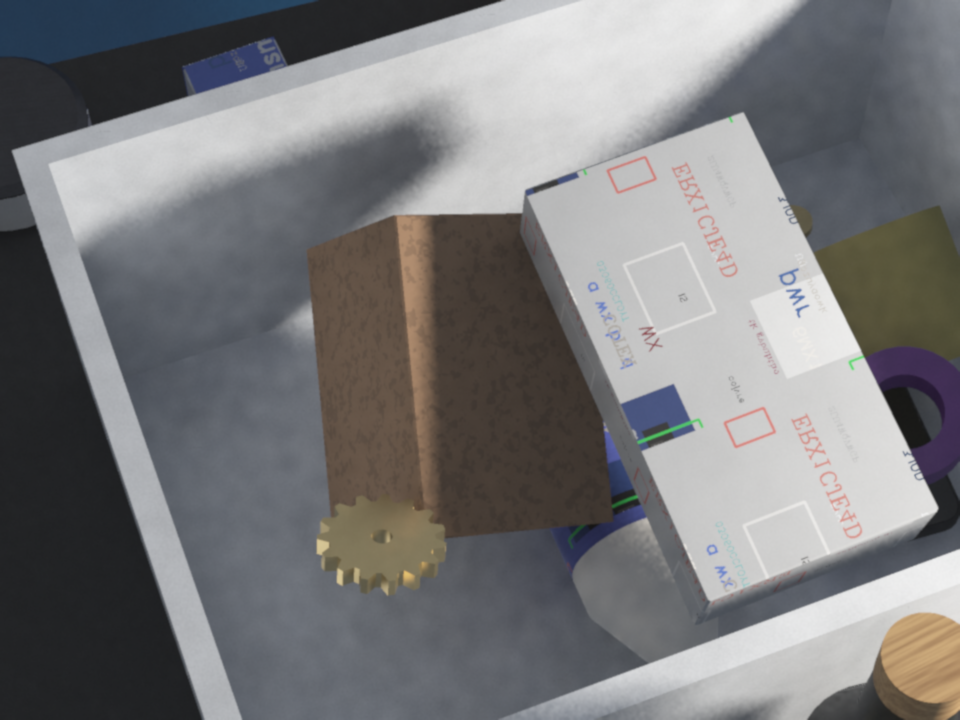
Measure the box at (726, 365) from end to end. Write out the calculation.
Actual size ≈ 17.4 cm
Opposite edges: (631, 151), (820, 575)
Size in pixels = √((820 − 631)² + (575 − 151)²) = 464 px
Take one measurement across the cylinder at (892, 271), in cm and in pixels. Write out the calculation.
Actual size ≈ 5.4 cm
Opposite edges: (875, 227), (921, 347)
Size in pixels = √((921 − 875)² + (347 − 227)²) = 129 px
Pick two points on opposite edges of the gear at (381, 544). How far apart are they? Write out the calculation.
Actual size ≈ 4.7 cm
Opposite edges: (317, 544), (445, 544)
Size in pixels = 445 − 317 = 128 px
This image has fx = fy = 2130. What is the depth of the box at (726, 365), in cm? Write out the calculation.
Depth = focal length × actual size ÷ size in pixels = 2130 × 17.4 ÷ 464 = 79.9 cm
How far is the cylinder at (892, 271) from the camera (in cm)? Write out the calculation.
Depth = focal length × actual size ÷ size in pixels = 2130 × 5.4 ÷ 129 = 89.2 cm
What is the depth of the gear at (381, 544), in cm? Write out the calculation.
Depth = focal length × actual size ÷ size in pixels = 2130 × 4.7 ÷ 128 = 78.2 cm
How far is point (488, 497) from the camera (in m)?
0.819
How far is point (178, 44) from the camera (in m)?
1.077
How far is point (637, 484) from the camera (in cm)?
79.6
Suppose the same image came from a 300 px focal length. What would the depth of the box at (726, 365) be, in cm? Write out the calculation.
Depth = focal length × actual size ÷ size in pixels = 300 × 17.4 ÷ 464 = 11.2 cm
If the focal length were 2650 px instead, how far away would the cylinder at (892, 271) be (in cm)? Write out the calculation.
Depth = focal length × actual size ÷ size in pixels = 2650 × 5.4 ÷ 129 = 110.9 cm
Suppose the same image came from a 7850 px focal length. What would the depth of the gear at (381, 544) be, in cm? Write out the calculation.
Depth = focal length × actual size ÷ size in pixels = 7850 × 4.7 ÷ 128 = 288.2 cm
